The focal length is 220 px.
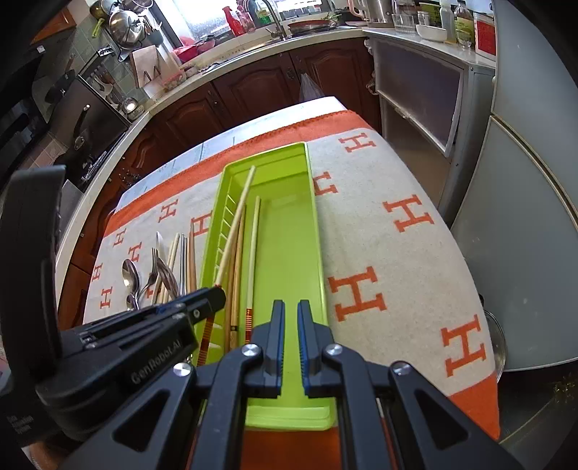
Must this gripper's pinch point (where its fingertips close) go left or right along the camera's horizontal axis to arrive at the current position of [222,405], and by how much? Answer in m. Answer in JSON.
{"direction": "left", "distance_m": 0.021}

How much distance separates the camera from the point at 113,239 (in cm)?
41.0

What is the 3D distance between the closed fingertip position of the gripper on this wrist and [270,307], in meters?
0.091

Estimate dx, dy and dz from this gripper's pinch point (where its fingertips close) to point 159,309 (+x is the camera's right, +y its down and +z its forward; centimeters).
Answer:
(-9.2, 0.6, 0.2)

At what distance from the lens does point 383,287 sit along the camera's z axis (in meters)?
0.191

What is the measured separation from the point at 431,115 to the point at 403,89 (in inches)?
7.42

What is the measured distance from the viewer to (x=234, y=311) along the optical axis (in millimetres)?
217

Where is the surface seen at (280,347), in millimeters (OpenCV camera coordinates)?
(-4, 40, 83)

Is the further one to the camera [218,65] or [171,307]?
[218,65]

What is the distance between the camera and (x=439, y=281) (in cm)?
17.3

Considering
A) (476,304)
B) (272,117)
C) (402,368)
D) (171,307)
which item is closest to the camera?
(402,368)

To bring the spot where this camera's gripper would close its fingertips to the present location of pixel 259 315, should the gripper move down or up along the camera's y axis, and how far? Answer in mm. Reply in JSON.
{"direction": "down", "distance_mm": 30}

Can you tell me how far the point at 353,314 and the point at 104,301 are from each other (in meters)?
0.448

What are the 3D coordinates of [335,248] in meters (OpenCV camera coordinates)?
(0.047, -0.001, 0.227)

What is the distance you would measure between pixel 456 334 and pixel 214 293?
0.690 feet

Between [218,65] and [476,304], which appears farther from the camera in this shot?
[218,65]

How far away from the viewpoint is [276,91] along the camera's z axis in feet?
2.712

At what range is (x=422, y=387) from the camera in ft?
0.177

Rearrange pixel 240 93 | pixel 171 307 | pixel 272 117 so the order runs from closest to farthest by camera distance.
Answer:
pixel 171 307 < pixel 272 117 < pixel 240 93

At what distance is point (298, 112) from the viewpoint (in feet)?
1.347

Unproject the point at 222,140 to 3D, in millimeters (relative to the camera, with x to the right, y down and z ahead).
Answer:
(-155, -249, 446)

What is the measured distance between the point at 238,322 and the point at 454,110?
679mm

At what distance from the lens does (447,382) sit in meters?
0.127

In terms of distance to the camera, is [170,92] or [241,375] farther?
[170,92]

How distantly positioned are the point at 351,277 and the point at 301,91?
3.189 ft

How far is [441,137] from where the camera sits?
1.616 ft

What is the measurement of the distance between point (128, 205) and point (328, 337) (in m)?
0.594
